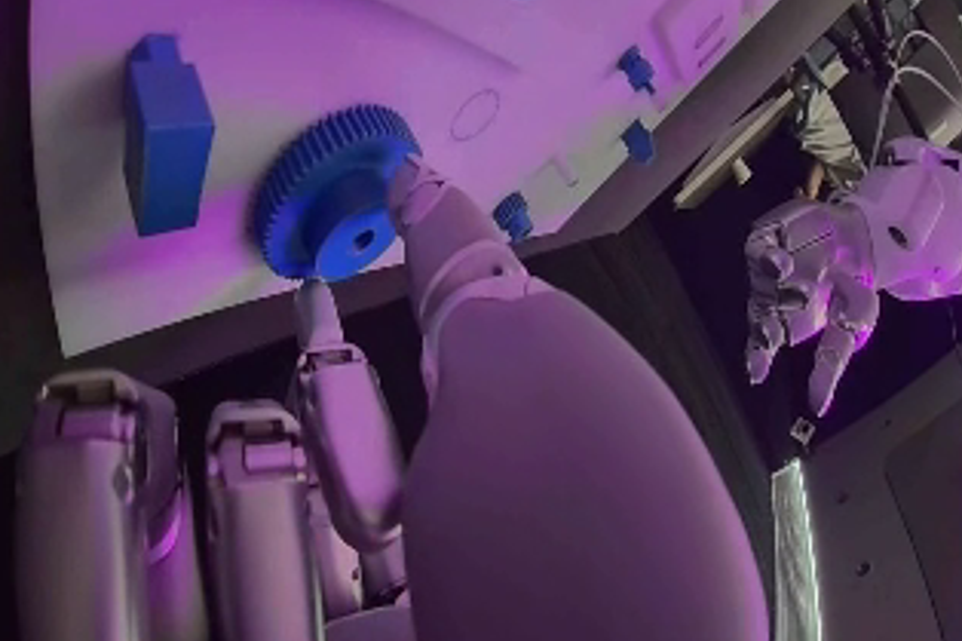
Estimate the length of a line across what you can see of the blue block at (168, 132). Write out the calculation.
Physical span: about 3.1 cm
Opposite edges: (168, 35), (168, 231)
Apparent span = 231 - 35 = 196 px
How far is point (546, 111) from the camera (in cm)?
17.9
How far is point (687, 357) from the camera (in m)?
1.80
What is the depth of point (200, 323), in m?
0.15
